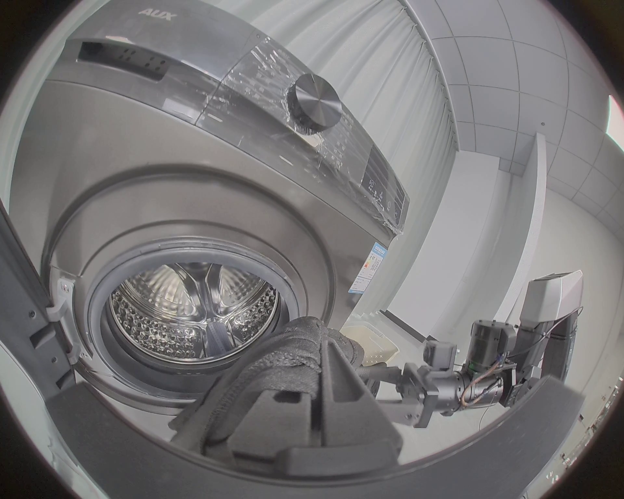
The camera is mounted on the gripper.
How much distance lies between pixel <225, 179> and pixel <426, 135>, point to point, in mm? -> 1906 millimeters or so.
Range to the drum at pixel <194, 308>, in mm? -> It's roughly 452 millimeters from the lens.
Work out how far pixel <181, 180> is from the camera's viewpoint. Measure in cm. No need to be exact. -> I'd say 12 centimeters.
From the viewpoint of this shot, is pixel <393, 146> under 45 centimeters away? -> No.
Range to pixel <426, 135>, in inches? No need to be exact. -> That's 48 inches.
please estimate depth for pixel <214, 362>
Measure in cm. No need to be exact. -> The camera is 30 centimeters from pixel <214, 362>.
